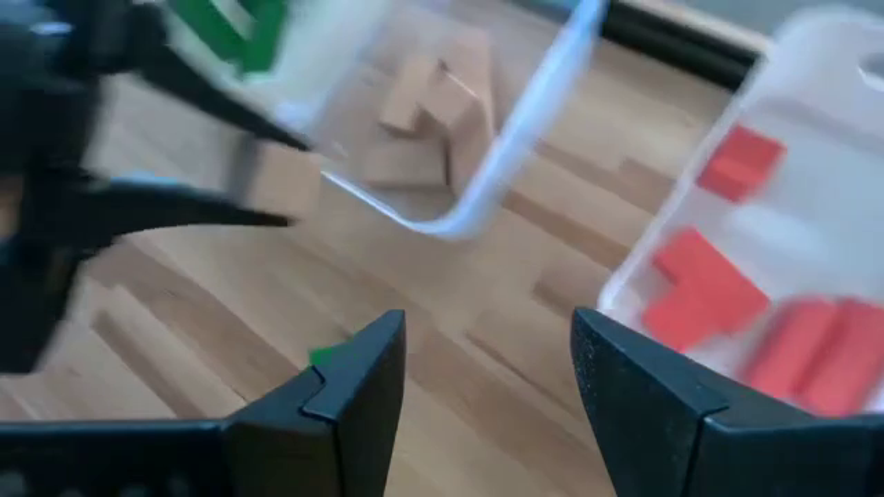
Along the gripper's pointing direction, how far is the fingertip plane from the white bin near (815, 55)?
A. 16 centimetres B. 30 centimetres
-> A
How do I reposition the tool tip sideways and up or down so it's aimed at the white bin near (815, 55)?
A. 18 centimetres right; 7 centimetres up B. 18 centimetres right; 7 centimetres down C. 18 centimetres left; 7 centimetres up D. 18 centimetres left; 7 centimetres down
-> A
Left or right of the claw is the red blocks near (718, 282)?
A. right B. left
-> A
What translation, sideways and vertical only, points the jaws at the green blocks near (227, 28)?
A. 20 centimetres right; 10 centimetres up B. 20 centimetres left; 10 centimetres up C. 20 centimetres left; 10 centimetres down D. 20 centimetres right; 10 centimetres down
-> B
How far does the camera sit from the green blocks near (227, 28)?
A. 19 centimetres B. 37 centimetres C. 72 centimetres D. 10 centimetres
-> B
What is the projected distance from the fingertips to the red blocks near (718, 282) along the approach direction?
A. 13 centimetres B. 7 centimetres
-> A
